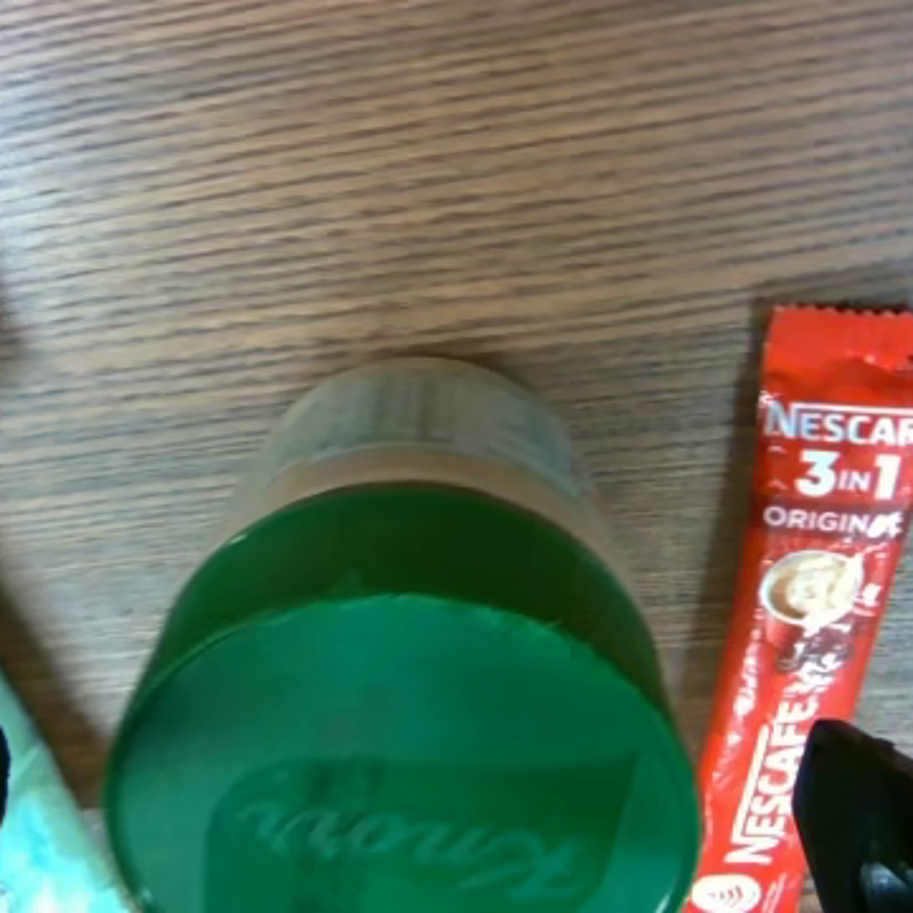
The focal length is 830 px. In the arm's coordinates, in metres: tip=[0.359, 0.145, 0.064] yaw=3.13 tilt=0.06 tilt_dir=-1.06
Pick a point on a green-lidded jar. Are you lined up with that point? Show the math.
Green-lidded jar: at (399, 751)
Spot straight below the gripper: (398, 755)
Gap right in the picture ~ 0.001 m
Gap up in the picture ~ 0.012 m
Picture right, in the arm's axes = (cos(yaw), sin(yaw)) = (cos(3.13), sin(3.13)) = (-1.000, 0.012)
Picture up, in the arm's axes = (-sin(yaw), cos(yaw)) = (-0.012, -1.000)
Move = gap right * picture right + gap up * picture up = 0.001 * (-1.000, 0.012) + 0.012 * (-0.012, -1.000) = (-0.001, -0.012) m
Target = tip + move = (0.359, 0.145) + (-0.001, -0.012) = (0.358, 0.133) m
Distance to move = sqrt((-0.001)**2 + (-0.012)**2) = 0.012 m
Lined up (within 0.02 m)? 0.012 < 0.02, so yes
